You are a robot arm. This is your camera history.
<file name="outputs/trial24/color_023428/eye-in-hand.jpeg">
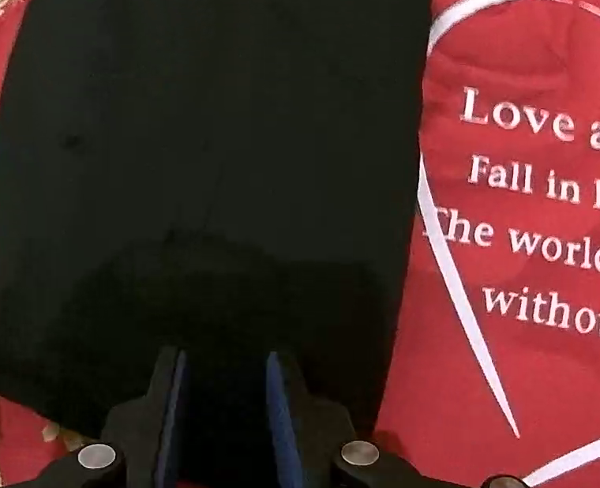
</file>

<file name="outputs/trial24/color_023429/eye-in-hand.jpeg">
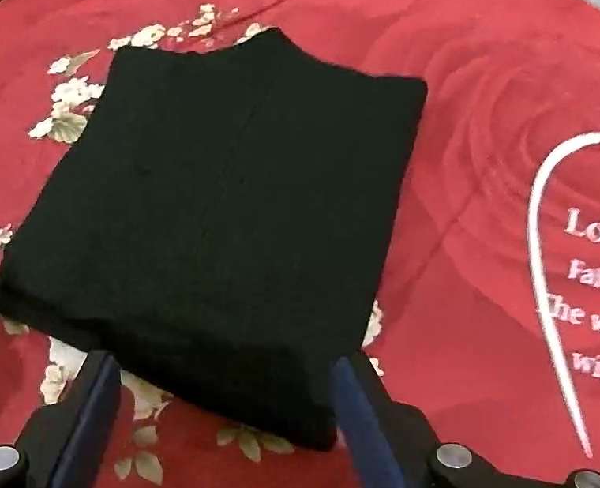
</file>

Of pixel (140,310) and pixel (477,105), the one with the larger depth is pixel (477,105).
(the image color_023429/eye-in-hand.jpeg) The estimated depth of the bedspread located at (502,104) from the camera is 0.27m.
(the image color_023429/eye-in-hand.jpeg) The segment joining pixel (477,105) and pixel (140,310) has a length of 0.22m.
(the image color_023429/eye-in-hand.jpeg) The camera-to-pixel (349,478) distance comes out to 0.18m.
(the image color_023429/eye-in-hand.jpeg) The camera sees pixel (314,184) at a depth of 0.23m.
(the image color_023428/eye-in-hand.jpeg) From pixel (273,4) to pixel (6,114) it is 0.13m.
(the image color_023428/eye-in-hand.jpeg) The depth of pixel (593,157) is 0.15m.
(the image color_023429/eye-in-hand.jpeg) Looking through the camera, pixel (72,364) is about 0.22m away.
